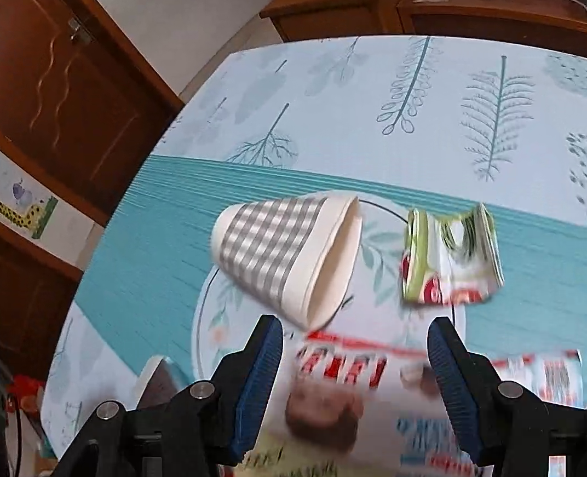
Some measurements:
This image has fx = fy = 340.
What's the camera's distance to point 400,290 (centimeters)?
~20.2cm
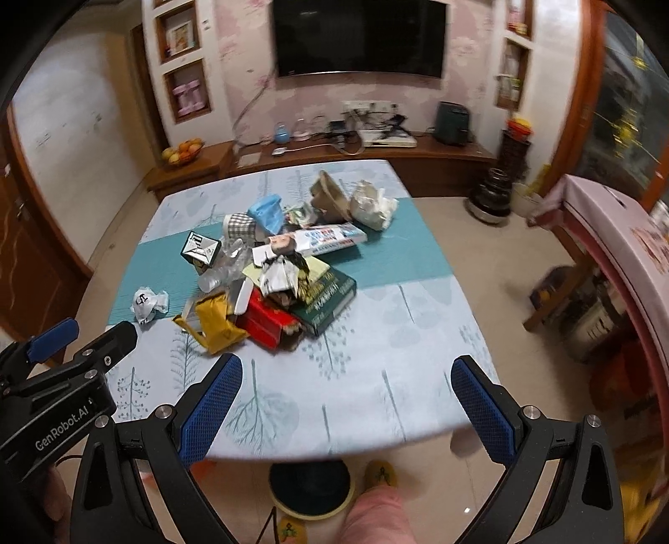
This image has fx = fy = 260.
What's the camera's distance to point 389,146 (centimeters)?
~148.7cm
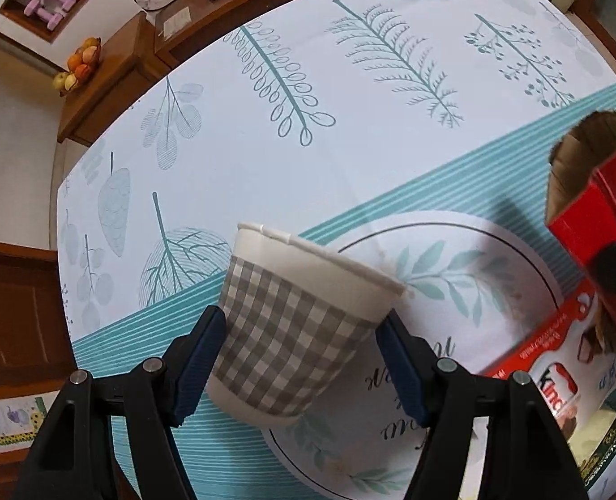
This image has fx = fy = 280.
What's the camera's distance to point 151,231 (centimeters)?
~19.3cm
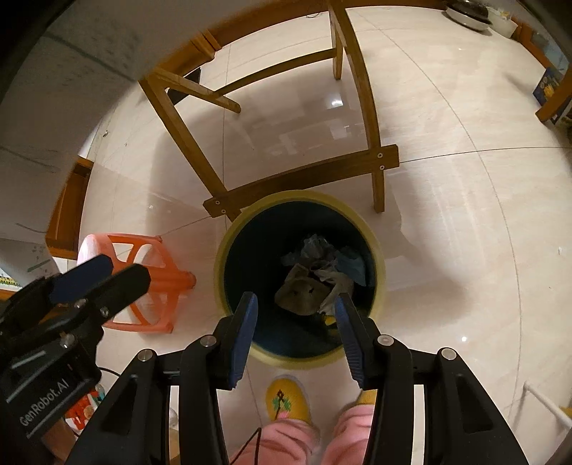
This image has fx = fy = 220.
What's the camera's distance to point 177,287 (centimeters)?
~58.9cm
